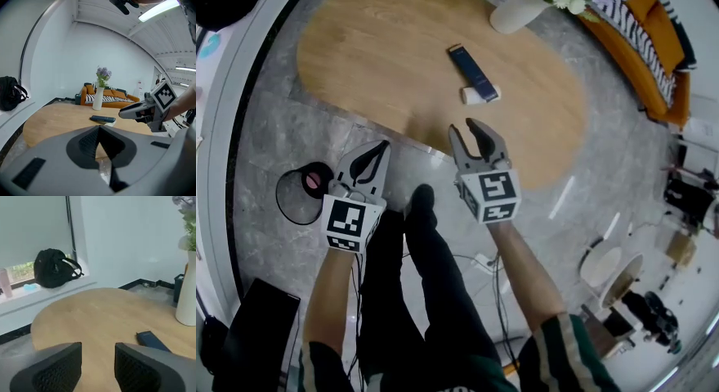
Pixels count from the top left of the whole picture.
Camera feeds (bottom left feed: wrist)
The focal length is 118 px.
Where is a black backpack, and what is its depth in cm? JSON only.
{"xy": [55, 268], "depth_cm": 91.7}
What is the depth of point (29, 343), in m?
0.89
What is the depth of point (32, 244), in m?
1.04
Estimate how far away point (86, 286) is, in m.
1.26
